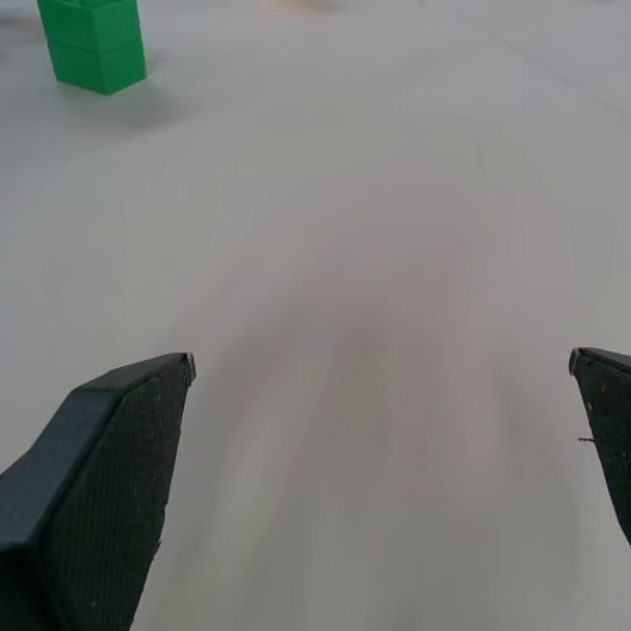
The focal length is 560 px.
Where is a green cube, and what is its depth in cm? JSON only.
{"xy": [94, 42], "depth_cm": 25.7}
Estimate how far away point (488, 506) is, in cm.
13.9
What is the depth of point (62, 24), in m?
0.25
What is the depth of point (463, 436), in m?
0.16
